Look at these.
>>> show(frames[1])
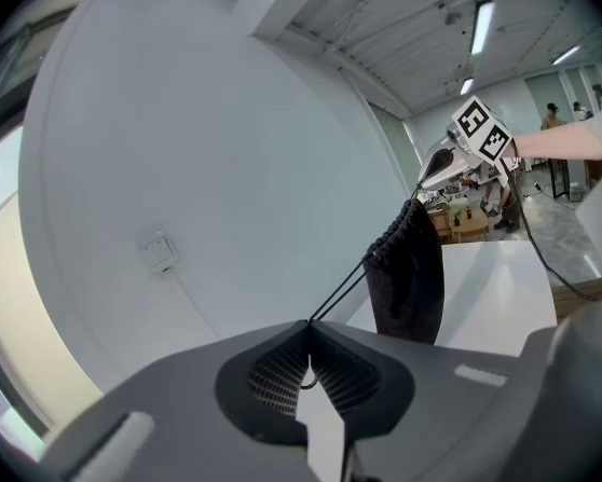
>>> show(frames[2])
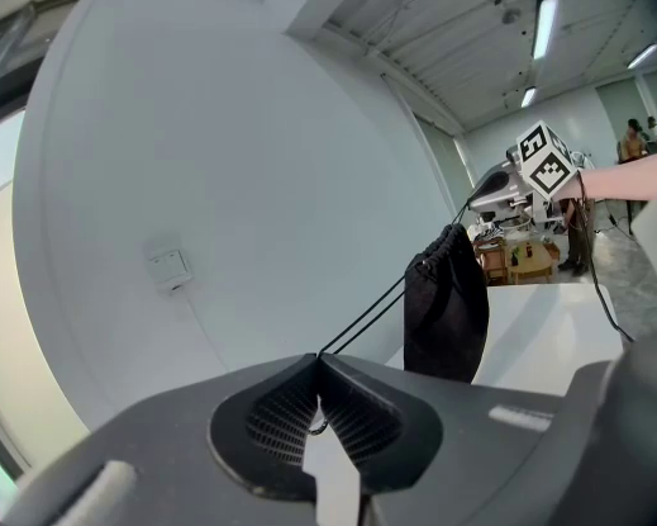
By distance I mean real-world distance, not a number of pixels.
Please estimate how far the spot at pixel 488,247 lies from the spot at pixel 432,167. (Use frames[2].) approximately 1248 millimetres
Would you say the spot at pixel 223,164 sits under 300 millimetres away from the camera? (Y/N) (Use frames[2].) N
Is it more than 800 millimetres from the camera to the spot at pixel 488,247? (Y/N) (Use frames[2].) Y
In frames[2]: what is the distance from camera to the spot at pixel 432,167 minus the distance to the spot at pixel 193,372 approximately 1202 millimetres
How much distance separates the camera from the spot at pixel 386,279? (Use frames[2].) approximately 844 millimetres
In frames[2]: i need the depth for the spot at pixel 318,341 approximately 587 millimetres
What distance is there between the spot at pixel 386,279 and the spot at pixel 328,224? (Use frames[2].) approximately 377 millimetres
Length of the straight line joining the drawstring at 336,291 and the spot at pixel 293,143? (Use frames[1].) approximately 710 millimetres
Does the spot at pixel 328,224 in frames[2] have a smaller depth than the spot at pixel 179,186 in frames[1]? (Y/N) N
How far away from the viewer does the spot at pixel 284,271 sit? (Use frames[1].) approximately 583 millimetres
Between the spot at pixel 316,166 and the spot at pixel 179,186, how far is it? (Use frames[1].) approximately 608 millimetres
